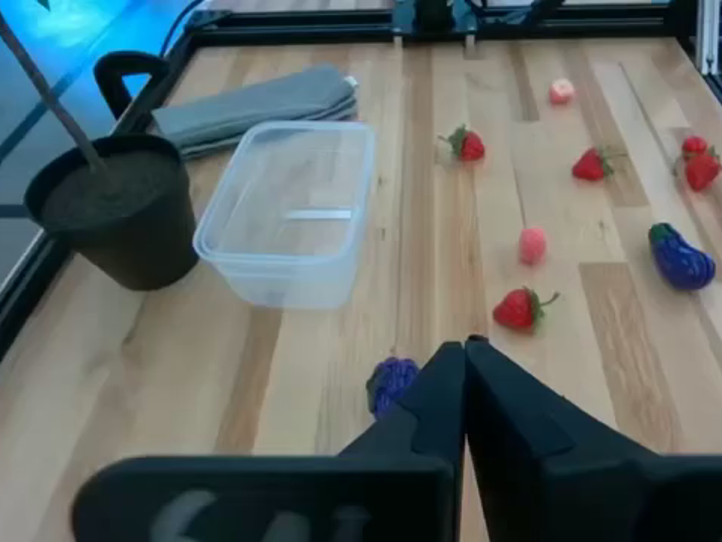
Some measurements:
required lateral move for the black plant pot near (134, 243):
left
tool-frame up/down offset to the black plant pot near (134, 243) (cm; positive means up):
-5.1
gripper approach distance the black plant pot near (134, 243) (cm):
27.2
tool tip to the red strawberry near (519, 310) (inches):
11.4
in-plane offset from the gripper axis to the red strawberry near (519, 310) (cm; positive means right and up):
(7.2, -10.4)
